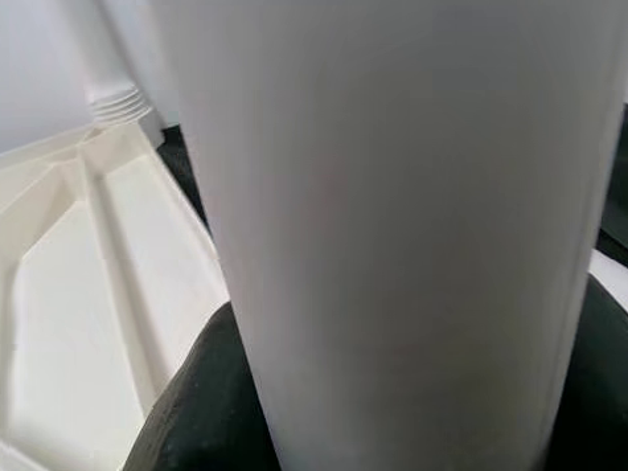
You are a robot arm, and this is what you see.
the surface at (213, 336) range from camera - 68 millimeters
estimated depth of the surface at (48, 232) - 291 millimeters
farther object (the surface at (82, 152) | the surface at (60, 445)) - the surface at (82, 152)
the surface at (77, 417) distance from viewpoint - 171 millimeters
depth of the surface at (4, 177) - 390 millimeters
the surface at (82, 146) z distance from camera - 409 millimeters
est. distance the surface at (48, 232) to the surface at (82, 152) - 125 millimeters
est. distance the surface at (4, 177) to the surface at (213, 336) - 385 millimeters
